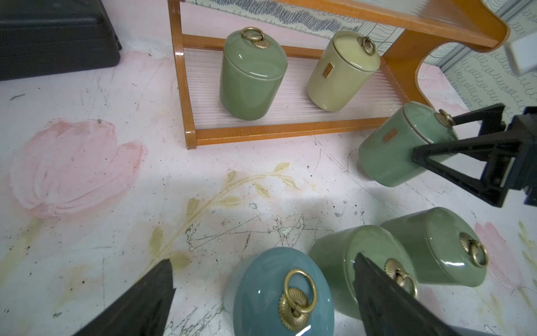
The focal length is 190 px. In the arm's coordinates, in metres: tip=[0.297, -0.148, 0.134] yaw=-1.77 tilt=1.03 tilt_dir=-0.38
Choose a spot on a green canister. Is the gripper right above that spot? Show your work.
Green canister: pixel (336, 249)
Spot straight below the gripper: (247, 273)
Gap right in the image ≈ 0.092 m
Gap up in the image ≈ 0.022 m
Image right, in the arm's axes = (cos(yaw), sin(yaw)) = (cos(-1.77), sin(-1.77)) = (-0.198, -0.980)
Image up, in the arm's axes = (-sin(yaw), cos(yaw)) = (0.980, -0.198)
Move = gap right * image right + gap up * image up = 0.092 * (-0.198, -0.980) + 0.022 * (0.980, -0.198) = (0.003, -0.095) m
Goal = tip + move = (0.297, -0.148) + (0.003, -0.095) = (0.300, -0.243) m
Length of the move = sqrt(0.003^2 + (-0.095)^2) = 0.095 m
Lined up (within 0.02 m)? 0.095 >= 0.02, so no
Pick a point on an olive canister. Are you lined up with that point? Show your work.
Olive canister: pixel (349, 61)
Spot straight below the gripper: (247, 273)
Gap right in the image ≈ 0.122 m
Gap up in the image ≈ 0.236 m
Image right, in the arm's axes = (cos(yaw), sin(yaw)) = (cos(-1.77), sin(-1.77)) = (-0.198, -0.980)
Image up, in the arm's axes = (-sin(yaw), cos(yaw)) = (0.980, -0.198)
Move = gap right * image right + gap up * image up = 0.122 * (-0.198, -0.980) + 0.236 * (0.980, -0.198) = (0.207, -0.166) m
Goal = tip + move = (0.297, -0.148) + (0.207, -0.166) = (0.504, -0.314) m
Length of the move = sqrt(0.207^2 + (-0.166)^2) = 0.265 m
Lined up (within 0.02 m)? 0.265 >= 0.02, so no
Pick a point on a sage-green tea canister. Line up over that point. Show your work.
Sage-green tea canister: pixel (254, 58)
Spot straight below the gripper: (247, 273)
Gap right in the image ≈ -0.008 m (measured in the arm's xy plane; from this camera angle, the point appears right of the landing spot)
Gap up in the image ≈ 0.186 m
Image right, in the arm's axes = (cos(yaw), sin(yaw)) = (cos(-1.77), sin(-1.77)) = (-0.198, -0.980)
Image up, in the arm's axes = (-sin(yaw), cos(yaw)) = (0.980, -0.198)
Move = gap right * image right + gap up * image up = -0.008 * (-0.198, -0.980) + 0.186 * (0.980, -0.198) = (0.184, -0.029) m
Goal = tip + move = (0.297, -0.148) + (0.184, -0.029) = (0.481, -0.177) m
Length of the move = sqrt(0.184^2 + (-0.029)^2) = 0.186 m
Lined up before the move (within 0.02 m)? 0.186 >= 0.02, so no
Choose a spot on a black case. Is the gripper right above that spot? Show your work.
Black case: pixel (58, 36)
Spot straight below the gripper: (247, 273)
Gap right in the image ≈ -0.213 m
Gap up in the image ≈ 0.207 m
Image right, in the arm's axes = (cos(yaw), sin(yaw)) = (cos(-1.77), sin(-1.77)) = (-0.198, -0.980)
Image up, in the arm's axes = (-sin(yaw), cos(yaw)) = (0.980, -0.198)
Move = gap right * image right + gap up * image up = -0.213 * (-0.198, -0.980) + 0.207 * (0.980, -0.198) = (0.245, 0.168) m
Goal = tip + move = (0.297, -0.148) + (0.245, 0.168) = (0.542, 0.020) m
Length of the move = sqrt(0.245^2 + 0.168^2) = 0.297 m
Lined up (within 0.02 m)? 0.297 >= 0.02, so no
